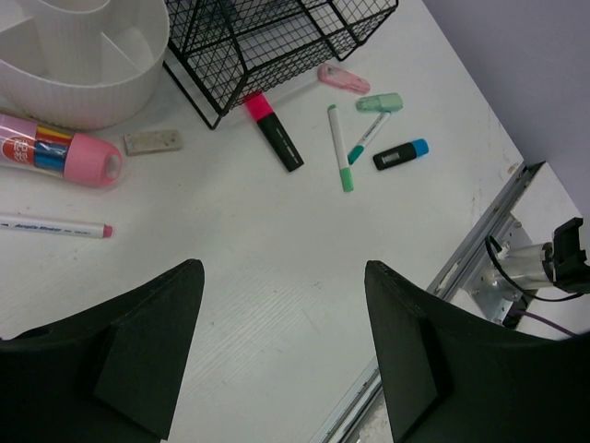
Sweeping the black-and-pink highlighter at 275,132 closer to the pink-capped marker tube at 54,154: fingers go on which side of the black-and-pink highlighter at 275,132, right or left, in the camera view?
Right
After mirroring the image horizontally, which of the two has the smaller x coordinate, the pink-capped marker tube at 54,154 or the black-and-pink highlighter at 275,132?
The black-and-pink highlighter
